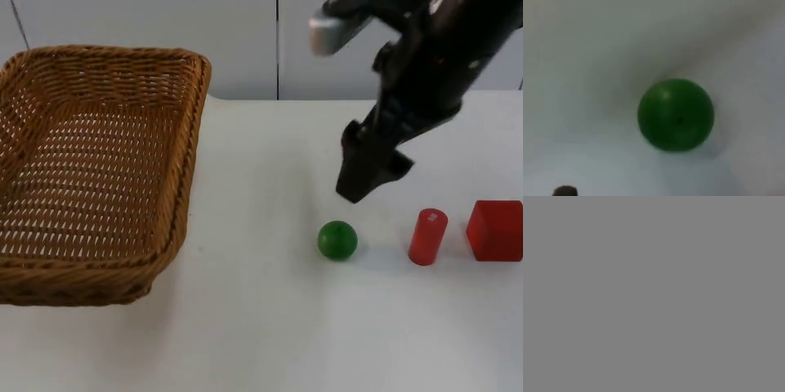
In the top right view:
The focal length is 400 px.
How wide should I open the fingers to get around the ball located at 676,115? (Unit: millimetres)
42 millimetres
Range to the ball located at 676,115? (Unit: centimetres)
21.7 centimetres
